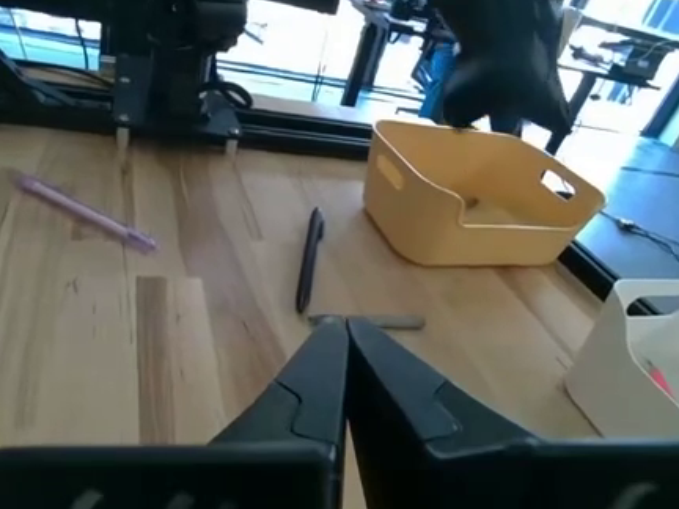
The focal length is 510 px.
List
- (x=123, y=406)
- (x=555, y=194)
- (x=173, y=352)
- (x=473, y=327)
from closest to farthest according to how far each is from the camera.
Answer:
(x=123, y=406) < (x=173, y=352) < (x=473, y=327) < (x=555, y=194)

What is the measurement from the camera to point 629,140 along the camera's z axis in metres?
4.91

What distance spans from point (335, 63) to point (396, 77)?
0.42m

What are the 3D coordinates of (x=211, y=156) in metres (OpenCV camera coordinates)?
(-0.129, -0.099, 0.505)

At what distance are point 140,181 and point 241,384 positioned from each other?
230 millimetres

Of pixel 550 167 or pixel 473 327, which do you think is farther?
pixel 550 167

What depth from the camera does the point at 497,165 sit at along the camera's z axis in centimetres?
55.4

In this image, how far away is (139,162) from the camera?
1.495 ft

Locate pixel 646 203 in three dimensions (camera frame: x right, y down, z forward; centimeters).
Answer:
(203.2, -34.0, 351.8)

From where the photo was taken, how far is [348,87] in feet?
9.09

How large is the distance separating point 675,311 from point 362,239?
23.8 cm

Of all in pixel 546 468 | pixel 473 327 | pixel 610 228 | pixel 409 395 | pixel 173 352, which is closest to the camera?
pixel 546 468

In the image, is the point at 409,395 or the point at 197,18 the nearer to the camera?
the point at 409,395

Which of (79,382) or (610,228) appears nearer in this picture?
(79,382)

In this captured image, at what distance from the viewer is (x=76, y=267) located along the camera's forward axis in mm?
319

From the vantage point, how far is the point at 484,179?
1.839 ft

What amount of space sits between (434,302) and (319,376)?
33.9 cm

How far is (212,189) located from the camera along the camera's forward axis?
453 mm

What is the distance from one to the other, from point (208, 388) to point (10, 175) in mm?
255

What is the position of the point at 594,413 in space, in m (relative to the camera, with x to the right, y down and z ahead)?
(0.163, 0.102, 0.338)

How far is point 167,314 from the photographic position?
311mm

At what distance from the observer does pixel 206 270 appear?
357mm

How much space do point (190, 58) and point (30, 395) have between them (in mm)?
341
